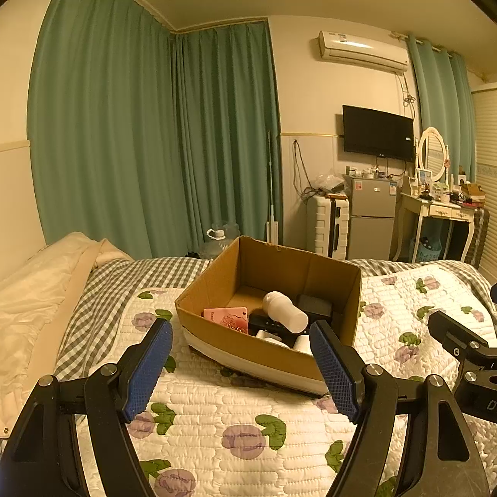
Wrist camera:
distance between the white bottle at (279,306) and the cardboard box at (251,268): 4.4 inches
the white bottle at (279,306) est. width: 1.3 inches
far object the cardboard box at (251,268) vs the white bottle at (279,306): the cardboard box
